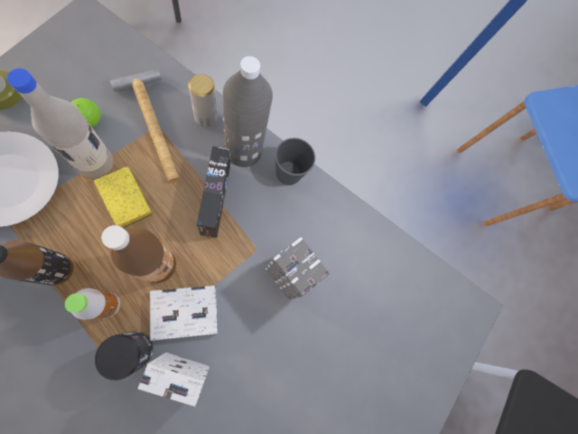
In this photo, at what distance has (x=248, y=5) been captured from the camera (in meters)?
1.822

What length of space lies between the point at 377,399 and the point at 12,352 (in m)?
0.727

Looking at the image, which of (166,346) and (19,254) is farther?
(166,346)

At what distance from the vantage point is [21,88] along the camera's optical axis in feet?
1.676

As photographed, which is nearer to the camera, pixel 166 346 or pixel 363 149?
pixel 166 346

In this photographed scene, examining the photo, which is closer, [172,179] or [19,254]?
[19,254]

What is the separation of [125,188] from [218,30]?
1.302 metres

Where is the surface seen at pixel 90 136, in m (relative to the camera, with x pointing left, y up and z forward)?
(0.370, 0.149, 0.675)

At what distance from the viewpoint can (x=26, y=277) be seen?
59.7 centimetres

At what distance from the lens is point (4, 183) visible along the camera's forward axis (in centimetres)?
75.4

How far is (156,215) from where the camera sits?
79.0 cm

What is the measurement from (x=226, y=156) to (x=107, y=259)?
32.7cm

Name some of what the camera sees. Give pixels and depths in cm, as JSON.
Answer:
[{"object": "sponge", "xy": [123, 197], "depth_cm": 76.2}, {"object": "can", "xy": [123, 354], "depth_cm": 61.3}, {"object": "box", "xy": [214, 192], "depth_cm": 72.1}]

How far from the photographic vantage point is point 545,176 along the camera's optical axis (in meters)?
1.841

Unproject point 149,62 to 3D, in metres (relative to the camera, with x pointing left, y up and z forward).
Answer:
(0.340, 0.375, 0.880)

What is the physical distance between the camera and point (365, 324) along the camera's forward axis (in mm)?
802

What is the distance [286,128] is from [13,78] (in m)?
1.250

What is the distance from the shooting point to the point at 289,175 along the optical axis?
30.29 inches
